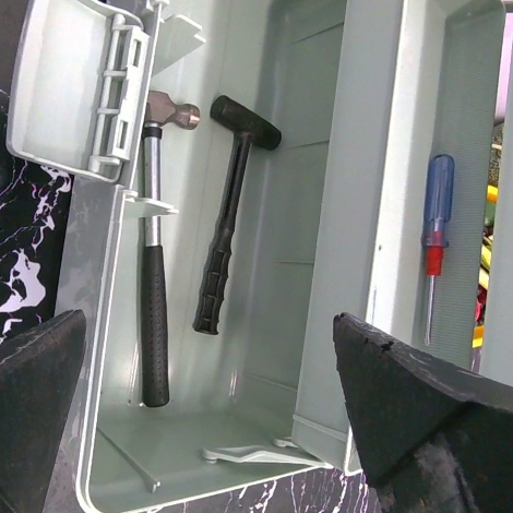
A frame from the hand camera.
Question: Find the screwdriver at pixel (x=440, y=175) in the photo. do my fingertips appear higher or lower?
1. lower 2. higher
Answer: 1. lower

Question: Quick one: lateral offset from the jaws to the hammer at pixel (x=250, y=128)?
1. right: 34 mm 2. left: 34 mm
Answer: 1. right: 34 mm

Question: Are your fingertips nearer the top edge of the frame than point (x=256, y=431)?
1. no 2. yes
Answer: 2. yes

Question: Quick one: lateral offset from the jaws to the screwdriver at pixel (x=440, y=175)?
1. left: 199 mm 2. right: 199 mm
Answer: 2. right: 199 mm

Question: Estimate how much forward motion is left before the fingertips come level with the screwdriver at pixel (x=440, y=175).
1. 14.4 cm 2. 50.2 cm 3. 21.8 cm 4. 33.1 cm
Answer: 3. 21.8 cm

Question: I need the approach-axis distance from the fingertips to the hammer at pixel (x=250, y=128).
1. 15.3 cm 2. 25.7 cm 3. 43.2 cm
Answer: 2. 25.7 cm

